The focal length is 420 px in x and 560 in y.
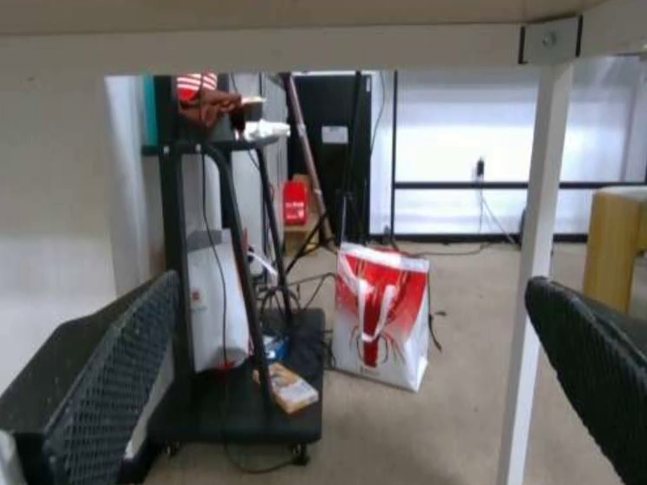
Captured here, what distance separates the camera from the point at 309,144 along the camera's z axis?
9.246 feet

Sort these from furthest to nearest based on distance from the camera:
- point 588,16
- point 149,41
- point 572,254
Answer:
1. point 572,254
2. point 149,41
3. point 588,16

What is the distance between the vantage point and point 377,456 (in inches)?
40.49

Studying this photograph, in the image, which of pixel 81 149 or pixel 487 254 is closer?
pixel 81 149

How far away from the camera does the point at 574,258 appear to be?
260.7 cm

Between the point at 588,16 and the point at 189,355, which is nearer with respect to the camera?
the point at 588,16

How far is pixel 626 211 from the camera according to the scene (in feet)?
5.268

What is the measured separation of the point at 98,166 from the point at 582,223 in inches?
120.02

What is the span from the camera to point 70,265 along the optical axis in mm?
855

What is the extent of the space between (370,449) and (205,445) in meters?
0.415

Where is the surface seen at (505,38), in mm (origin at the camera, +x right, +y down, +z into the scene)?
(276, -232, 657)

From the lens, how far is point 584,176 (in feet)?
9.552

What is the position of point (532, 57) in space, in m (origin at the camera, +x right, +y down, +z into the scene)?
(0.311, -0.207, 0.644)

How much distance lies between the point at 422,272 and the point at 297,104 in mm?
1745

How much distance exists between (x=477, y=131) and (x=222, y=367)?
229.1 centimetres

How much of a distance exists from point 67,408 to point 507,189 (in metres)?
3.098

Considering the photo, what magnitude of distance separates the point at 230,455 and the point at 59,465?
3.400ft

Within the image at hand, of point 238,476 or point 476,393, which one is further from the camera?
point 476,393

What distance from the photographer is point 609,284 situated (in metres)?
1.667

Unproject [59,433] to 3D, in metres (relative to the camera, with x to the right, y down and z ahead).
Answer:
(-0.043, 0.023, 0.067)

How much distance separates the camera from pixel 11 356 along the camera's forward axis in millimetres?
890

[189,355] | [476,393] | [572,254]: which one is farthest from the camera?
[572,254]

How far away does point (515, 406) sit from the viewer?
2.432 feet
